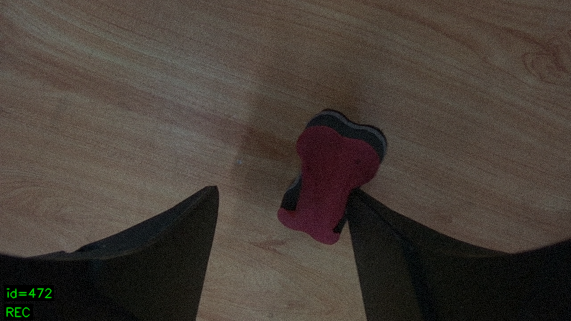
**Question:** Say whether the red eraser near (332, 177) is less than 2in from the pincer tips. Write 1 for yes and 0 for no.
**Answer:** 1

